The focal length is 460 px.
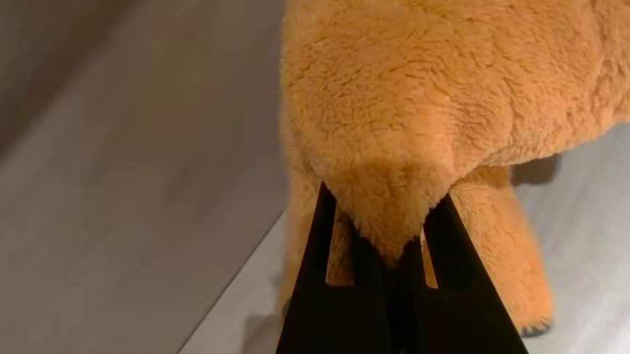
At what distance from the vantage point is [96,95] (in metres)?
0.16

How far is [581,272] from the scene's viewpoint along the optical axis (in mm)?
218

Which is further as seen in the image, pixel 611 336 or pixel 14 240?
pixel 611 336

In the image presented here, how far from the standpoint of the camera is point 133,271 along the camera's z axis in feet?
0.71

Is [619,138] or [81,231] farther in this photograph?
[619,138]

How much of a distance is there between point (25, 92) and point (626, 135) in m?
0.27

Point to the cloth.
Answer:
(462, 59)

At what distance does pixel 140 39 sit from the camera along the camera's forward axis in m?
0.16

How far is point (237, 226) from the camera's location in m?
0.26

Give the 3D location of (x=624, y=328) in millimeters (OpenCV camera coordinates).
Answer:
(140, 69, 204)

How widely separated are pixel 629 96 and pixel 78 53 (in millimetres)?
165

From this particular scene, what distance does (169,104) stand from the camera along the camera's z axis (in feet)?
0.60

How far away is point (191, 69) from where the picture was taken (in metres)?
0.18

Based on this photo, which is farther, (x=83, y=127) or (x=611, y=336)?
(x=611, y=336)

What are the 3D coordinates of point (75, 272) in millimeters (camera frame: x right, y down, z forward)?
(-95, 38, 190)

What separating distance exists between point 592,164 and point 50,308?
0.852 feet

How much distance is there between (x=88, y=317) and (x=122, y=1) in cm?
13.6

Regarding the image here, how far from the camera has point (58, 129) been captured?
156 mm
